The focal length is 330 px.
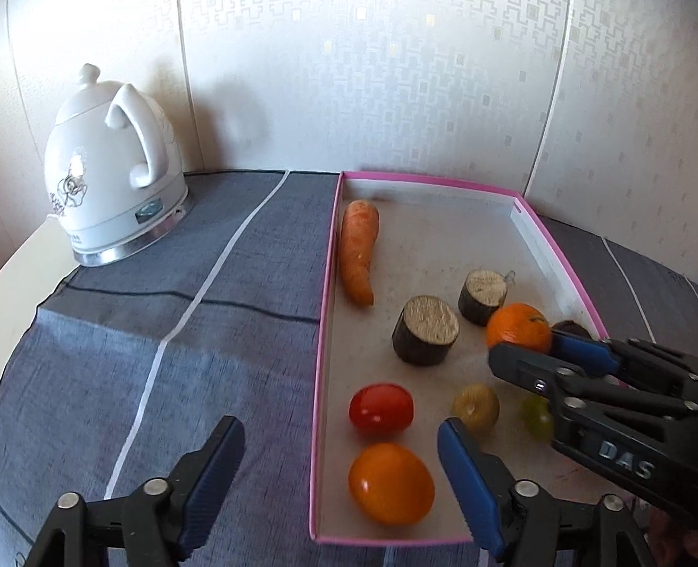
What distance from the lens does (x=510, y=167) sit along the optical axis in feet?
1.014

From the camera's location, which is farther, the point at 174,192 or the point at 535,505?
the point at 174,192

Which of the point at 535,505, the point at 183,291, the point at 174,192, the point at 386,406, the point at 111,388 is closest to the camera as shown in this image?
the point at 535,505

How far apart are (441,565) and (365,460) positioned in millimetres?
67

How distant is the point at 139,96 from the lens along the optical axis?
0.181m

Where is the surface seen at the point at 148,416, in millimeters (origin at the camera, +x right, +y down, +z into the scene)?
(-115, 72, 150)

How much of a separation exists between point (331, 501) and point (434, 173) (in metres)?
0.322

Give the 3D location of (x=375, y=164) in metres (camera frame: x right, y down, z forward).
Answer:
(0.029, -0.133, 0.344)

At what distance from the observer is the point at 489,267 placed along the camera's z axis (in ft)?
0.832

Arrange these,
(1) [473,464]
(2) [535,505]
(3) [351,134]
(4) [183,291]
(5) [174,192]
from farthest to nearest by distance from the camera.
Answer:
(3) [351,134] → (5) [174,192] → (4) [183,291] → (1) [473,464] → (2) [535,505]

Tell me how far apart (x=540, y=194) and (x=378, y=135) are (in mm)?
191

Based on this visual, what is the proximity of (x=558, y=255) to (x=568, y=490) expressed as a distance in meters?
0.183

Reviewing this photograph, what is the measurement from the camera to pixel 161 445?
13.8 centimetres

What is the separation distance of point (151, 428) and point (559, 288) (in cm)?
30.6

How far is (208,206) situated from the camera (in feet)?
1.044

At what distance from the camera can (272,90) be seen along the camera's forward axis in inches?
11.83

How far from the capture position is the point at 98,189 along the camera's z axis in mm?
214

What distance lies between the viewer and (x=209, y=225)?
290 mm

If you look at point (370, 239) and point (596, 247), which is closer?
point (370, 239)

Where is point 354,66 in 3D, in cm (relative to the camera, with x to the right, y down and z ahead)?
(0.7, -21.7, 27.2)

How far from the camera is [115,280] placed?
0.237m

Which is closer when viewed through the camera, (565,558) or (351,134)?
(565,558)

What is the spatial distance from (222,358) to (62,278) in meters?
0.231
